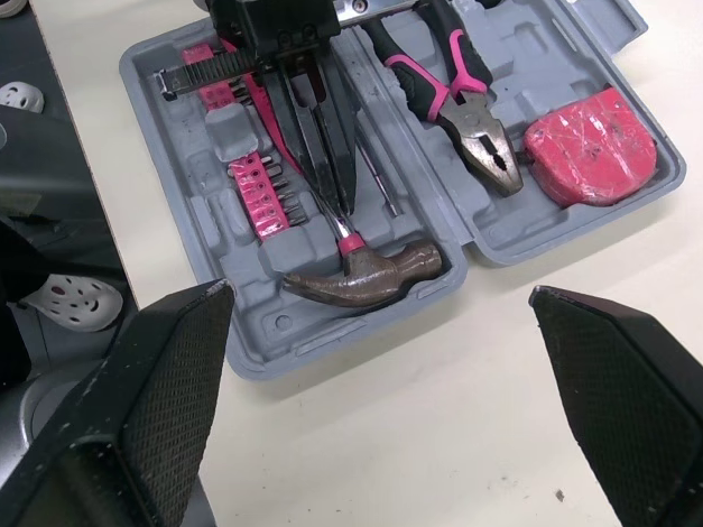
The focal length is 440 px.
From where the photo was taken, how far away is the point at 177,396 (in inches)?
2.77

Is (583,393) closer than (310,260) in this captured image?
Yes

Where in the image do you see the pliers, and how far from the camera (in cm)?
[460, 100], 23.9 cm

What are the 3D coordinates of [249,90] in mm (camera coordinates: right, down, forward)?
(-55, -93, 234)

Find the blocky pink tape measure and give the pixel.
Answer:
[586,131]

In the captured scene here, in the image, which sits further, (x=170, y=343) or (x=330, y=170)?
(x=330, y=170)

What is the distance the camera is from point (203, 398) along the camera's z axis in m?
0.082

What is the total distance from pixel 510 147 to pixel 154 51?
0.201 metres

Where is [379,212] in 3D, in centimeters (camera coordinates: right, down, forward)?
(1.4, -2.5, 21.7)

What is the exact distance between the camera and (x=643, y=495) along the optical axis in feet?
0.217

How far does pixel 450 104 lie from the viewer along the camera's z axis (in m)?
0.233

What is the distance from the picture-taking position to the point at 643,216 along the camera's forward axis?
0.748 feet

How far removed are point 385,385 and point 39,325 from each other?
93.3 centimetres

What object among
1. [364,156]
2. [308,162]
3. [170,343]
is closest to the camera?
[170,343]

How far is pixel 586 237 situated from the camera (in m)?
0.226

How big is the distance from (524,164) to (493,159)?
0.021m

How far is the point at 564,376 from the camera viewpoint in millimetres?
90

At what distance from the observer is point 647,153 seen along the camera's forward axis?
0.715 ft

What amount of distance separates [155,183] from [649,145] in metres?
0.259
